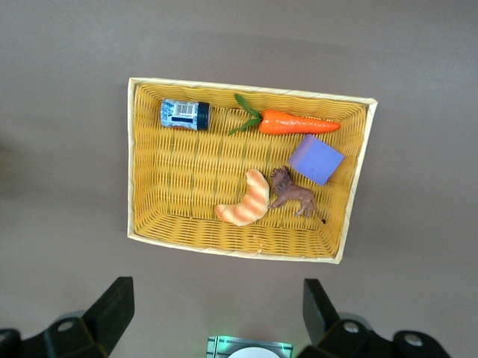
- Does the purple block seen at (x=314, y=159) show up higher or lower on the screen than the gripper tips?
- higher
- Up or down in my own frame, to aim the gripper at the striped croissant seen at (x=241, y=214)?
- down
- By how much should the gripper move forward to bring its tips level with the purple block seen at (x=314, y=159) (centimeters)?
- 31.3 centimeters
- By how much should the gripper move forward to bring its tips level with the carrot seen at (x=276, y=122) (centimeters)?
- 33.3 centimeters
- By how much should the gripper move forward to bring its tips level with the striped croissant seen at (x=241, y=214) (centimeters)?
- 35.8 centimeters
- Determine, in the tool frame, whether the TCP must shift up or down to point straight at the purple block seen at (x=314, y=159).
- up
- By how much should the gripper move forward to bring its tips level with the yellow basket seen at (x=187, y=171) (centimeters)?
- 38.5 centimeters
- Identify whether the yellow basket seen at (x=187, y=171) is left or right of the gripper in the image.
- left
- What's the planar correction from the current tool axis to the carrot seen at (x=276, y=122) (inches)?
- right by 2.9 inches and up by 4.6 inches
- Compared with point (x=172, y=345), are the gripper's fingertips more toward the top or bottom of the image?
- top
